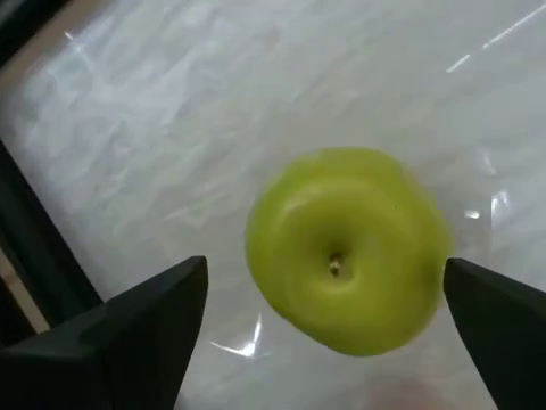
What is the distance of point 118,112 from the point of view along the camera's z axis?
21.7 cm

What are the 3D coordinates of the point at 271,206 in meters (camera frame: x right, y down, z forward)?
(-0.001, 0.001, 0.149)

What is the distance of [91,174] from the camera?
8.91 inches

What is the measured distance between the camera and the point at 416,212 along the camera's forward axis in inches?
5.16

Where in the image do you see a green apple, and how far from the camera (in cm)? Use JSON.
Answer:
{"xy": [345, 264], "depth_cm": 13.8}

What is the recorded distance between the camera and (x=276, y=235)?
0.14m

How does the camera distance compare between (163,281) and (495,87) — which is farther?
(495,87)

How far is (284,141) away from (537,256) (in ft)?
0.44

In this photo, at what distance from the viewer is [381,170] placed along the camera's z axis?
0.456ft

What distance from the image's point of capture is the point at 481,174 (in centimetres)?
16.8

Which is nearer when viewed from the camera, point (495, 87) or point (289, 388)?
point (495, 87)

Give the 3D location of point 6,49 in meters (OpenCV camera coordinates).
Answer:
(-0.155, -0.090, 0.222)

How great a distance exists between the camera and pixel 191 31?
0.653 ft

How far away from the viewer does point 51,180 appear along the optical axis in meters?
0.23

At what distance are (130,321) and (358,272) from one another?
8.8 centimetres

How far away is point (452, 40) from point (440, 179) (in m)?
0.06

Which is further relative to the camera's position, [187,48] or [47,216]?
[47,216]

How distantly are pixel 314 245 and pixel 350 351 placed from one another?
0.146 ft
